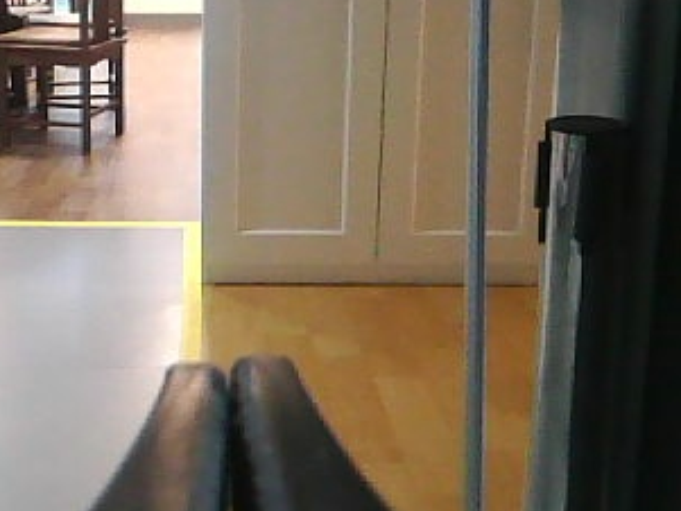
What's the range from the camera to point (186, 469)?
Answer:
9.3 cm
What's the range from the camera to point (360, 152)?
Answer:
301.1 cm
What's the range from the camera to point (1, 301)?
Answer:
288.0 cm
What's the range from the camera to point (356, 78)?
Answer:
294.6 cm
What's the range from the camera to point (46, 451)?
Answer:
213.0 cm
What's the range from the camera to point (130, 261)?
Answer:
323.8 cm
